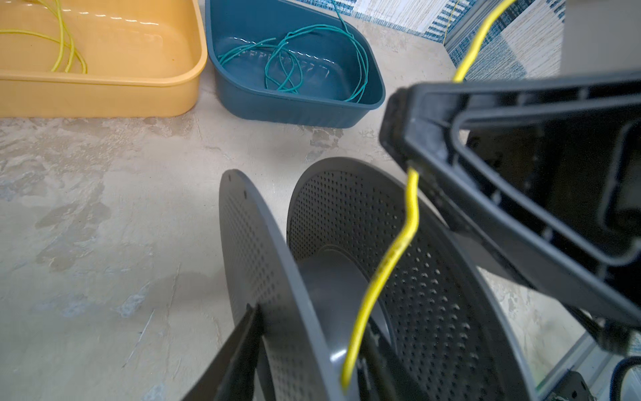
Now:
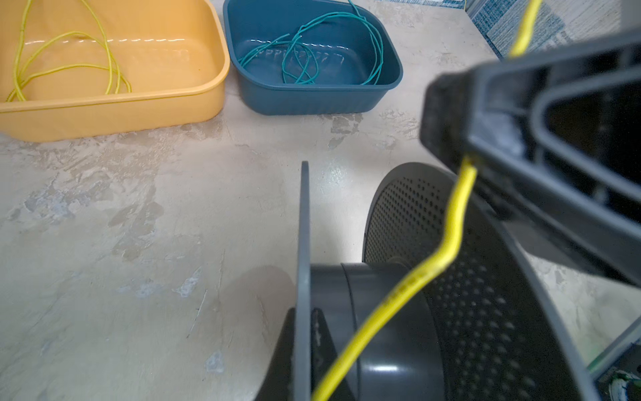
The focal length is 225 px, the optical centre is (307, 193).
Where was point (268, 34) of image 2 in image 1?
[253, 35]
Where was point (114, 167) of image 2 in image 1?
[52, 156]
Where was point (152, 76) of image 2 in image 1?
[116, 58]
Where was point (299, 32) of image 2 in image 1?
[286, 38]
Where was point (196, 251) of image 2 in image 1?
[146, 263]
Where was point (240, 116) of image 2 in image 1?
[214, 117]
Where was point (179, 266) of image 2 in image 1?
[122, 281]
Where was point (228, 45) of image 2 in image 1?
[207, 39]
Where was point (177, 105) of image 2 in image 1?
[140, 96]
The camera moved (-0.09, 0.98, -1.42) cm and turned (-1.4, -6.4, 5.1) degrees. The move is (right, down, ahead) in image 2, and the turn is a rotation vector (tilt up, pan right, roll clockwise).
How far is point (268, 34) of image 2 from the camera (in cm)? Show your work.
Match in image 1: (253, 35)
Lens distortion: small, but non-square pixels can throw off triangulation
Estimated depth ≈ 35.6 cm
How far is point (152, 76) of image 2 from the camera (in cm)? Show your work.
Match in image 1: (116, 58)
Lens distortion: small, but non-square pixels can throw off triangulation
Estimated depth ≈ 29.5 cm
